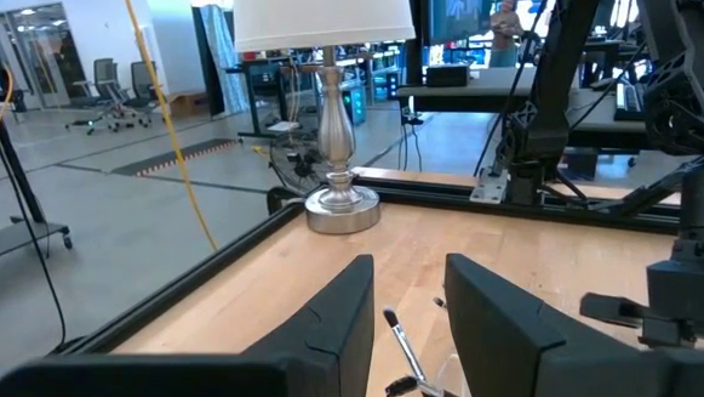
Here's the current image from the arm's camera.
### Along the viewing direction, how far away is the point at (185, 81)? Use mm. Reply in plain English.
The estimated depth of the point at (185, 81) from the camera is 5902 mm.

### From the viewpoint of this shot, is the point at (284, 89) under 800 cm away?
Yes.

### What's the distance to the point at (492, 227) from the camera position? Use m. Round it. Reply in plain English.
The distance from the camera to the point at (492, 227) is 0.61 m.

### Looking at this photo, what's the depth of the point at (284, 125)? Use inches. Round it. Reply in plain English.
In camera coordinates, the point at (284, 125) has a depth of 189 in.

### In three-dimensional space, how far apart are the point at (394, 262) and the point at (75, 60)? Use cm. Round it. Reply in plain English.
Measured in 3D, the distance from the point at (394, 262) to the point at (75, 60) is 699 cm.

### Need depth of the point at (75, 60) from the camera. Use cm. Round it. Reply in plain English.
From the viewpoint of this photo, the point at (75, 60) is 582 cm away.

